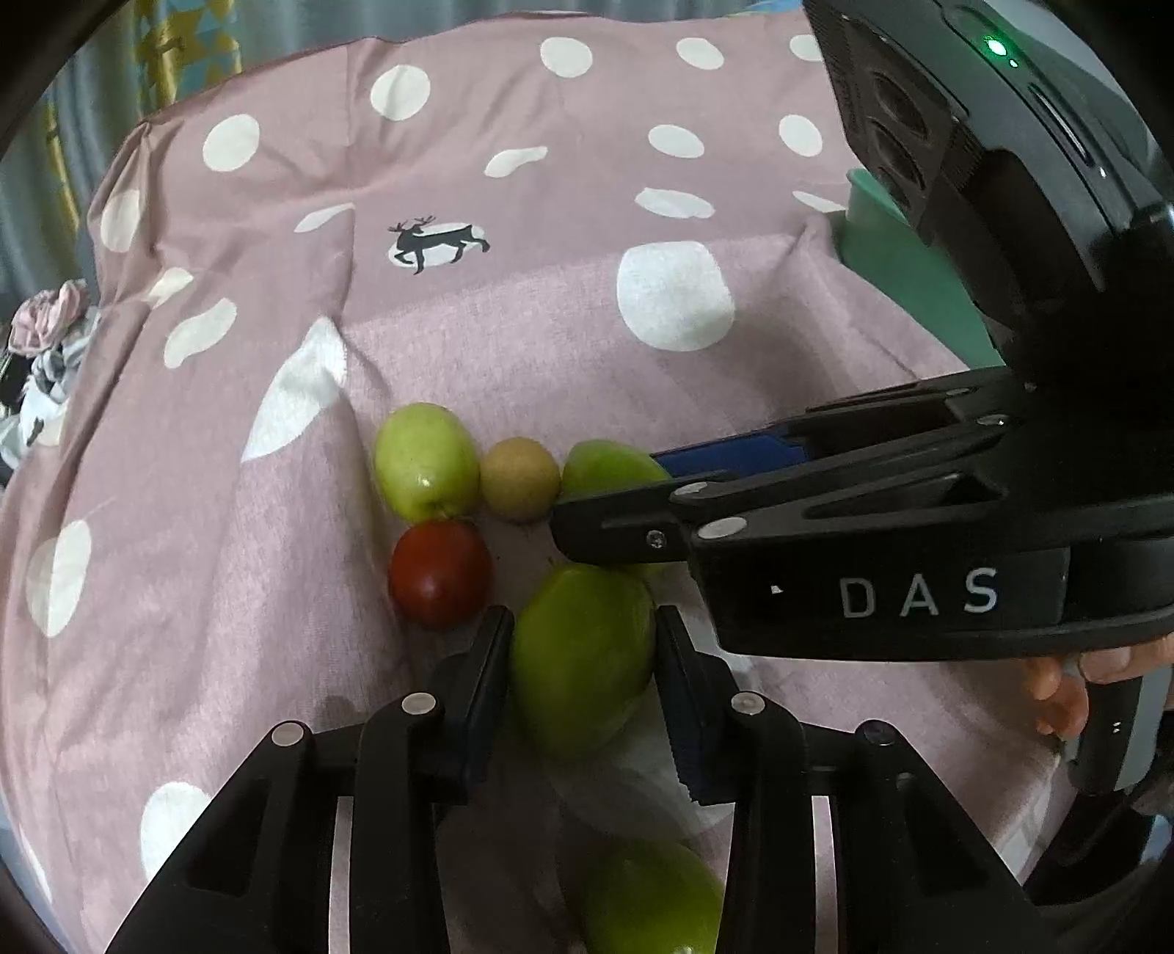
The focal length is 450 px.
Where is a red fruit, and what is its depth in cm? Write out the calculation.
Location: (439, 573)
Endpoints: (440, 520), (440, 629)
Span in the image = 629 - 520 = 109 px
Actual span ≈ 3.0 cm
Depth = focal length × actual span / span in the image = 450 × 3.0 / 109 = 12.4 cm
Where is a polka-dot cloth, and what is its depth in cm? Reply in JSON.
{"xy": [513, 344], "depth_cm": 18.4}
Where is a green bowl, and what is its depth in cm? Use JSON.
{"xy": [902, 287], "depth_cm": 20.1}
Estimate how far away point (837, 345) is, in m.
0.191
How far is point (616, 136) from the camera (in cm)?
38.6
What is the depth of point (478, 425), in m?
0.169
